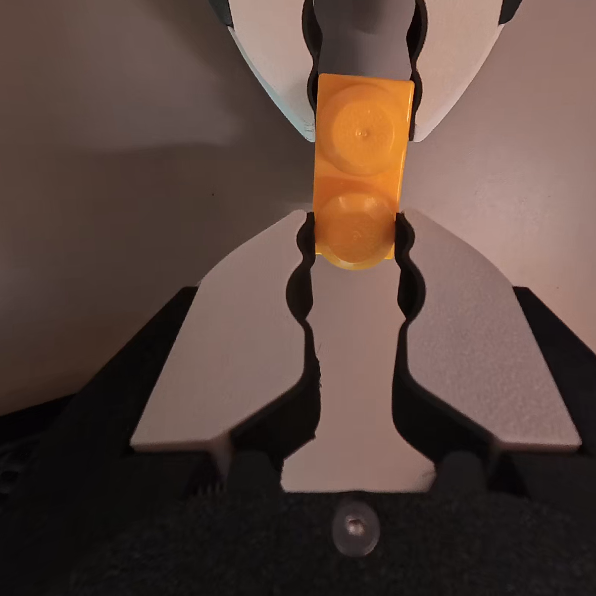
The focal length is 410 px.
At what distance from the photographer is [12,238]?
0.223 meters

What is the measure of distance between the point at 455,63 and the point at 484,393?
3.97 inches

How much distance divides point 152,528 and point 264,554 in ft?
0.047

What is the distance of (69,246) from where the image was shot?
22.3 cm

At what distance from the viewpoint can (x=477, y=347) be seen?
77 millimetres

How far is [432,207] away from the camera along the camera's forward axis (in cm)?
20.6

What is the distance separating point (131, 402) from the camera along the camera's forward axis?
0.076 metres

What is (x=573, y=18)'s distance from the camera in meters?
0.165

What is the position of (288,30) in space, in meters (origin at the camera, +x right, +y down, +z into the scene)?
(-0.002, -0.080, 0.112)

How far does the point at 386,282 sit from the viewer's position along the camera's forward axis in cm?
22.4

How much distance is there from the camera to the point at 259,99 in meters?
0.189

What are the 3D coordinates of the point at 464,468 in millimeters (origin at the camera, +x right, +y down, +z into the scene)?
(25, 24, 60)

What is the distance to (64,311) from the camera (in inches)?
9.35

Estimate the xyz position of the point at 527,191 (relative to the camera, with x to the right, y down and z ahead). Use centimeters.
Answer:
(12.6, -5.9, 20.0)
